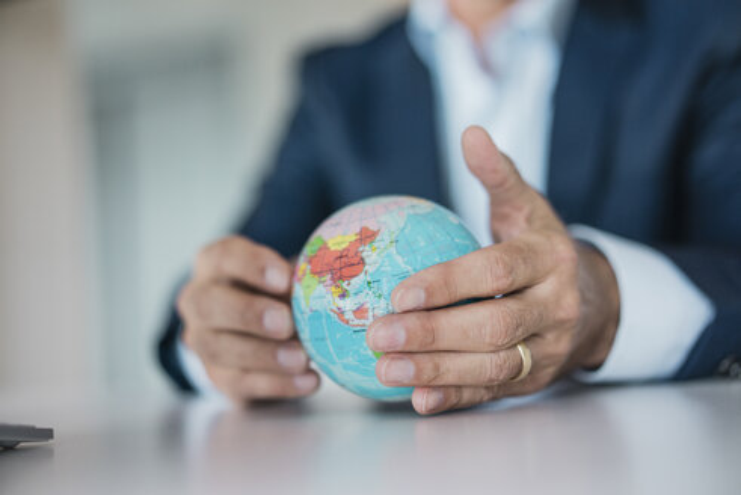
real length of the globe at (365, 279) (centimetres)?
Answer:
9.6 centimetres.
What's the camera depth reading for the globe at (365, 279) (centimetres)?
Answer:
51.0 centimetres.
